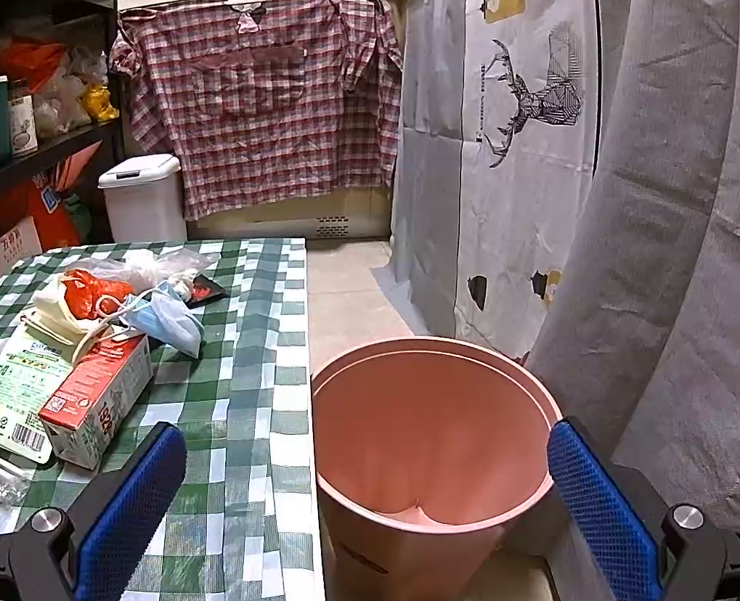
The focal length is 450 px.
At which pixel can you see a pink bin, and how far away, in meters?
[424,436], 0.533 meters

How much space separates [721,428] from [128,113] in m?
1.423

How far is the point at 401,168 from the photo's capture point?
1160 mm

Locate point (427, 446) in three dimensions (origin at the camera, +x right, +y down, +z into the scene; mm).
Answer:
(72, 183, 538)

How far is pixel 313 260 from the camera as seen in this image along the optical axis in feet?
4.415

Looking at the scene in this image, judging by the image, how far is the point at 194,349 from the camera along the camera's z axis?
38.2 centimetres

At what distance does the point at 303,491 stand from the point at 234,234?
120.8cm

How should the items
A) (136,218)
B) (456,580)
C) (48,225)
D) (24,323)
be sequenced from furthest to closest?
1. (136,218)
2. (48,225)
3. (456,580)
4. (24,323)

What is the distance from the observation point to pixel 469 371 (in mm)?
488

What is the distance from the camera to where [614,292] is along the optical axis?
356mm

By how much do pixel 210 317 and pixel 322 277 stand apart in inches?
31.69

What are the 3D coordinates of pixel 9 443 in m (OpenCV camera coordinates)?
(-0.279, 0.110, 0.248)

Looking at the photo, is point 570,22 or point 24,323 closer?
point 24,323

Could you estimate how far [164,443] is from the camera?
98 mm

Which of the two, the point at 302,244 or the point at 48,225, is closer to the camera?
the point at 302,244

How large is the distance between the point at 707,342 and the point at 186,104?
1.272 metres

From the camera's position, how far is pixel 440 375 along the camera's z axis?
502mm

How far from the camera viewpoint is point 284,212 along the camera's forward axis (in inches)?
54.12
